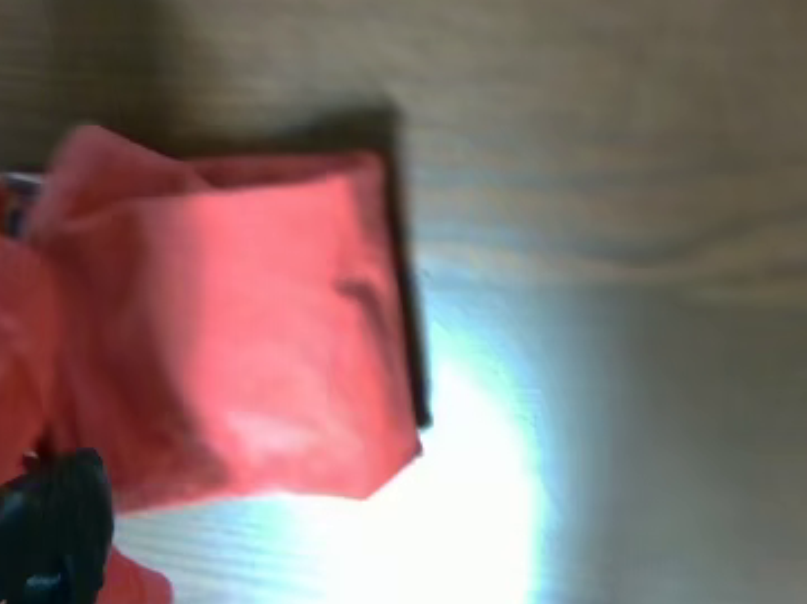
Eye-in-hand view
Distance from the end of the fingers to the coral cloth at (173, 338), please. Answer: 24.2 centimetres
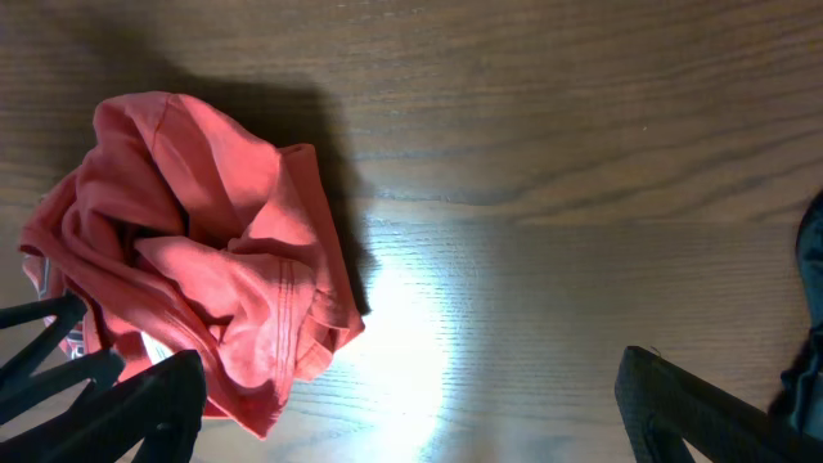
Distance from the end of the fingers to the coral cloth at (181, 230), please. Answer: 22.5 centimetres
